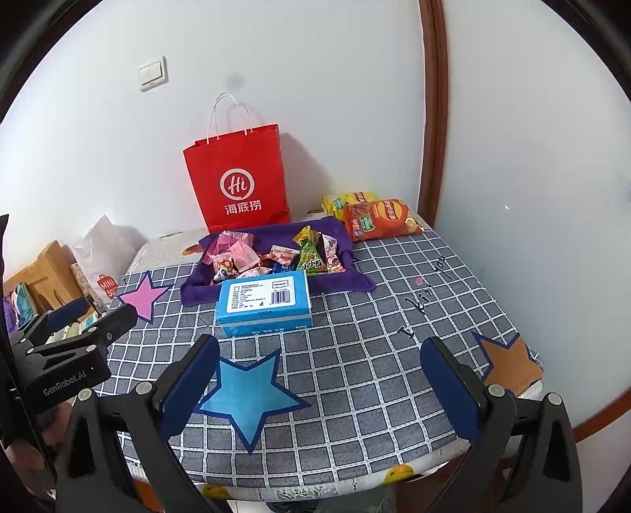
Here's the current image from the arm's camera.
Determine whether the spot at (x=374, y=409) or the spot at (x=337, y=223) is closer to the camera.

spot at (x=374, y=409)

Is the camera closer to the spot at (x=192, y=375) than to the spot at (x=490, y=190)? Yes or no?

yes

Based on this photo, what's the distance between the spot at (x=192, y=375) and the spot at (x=337, y=223)? (Unit: cm)

53.3

I want to know how far the spot at (x=521, y=231) is from the spot at (x=323, y=283). (Unit: cm)

47.9

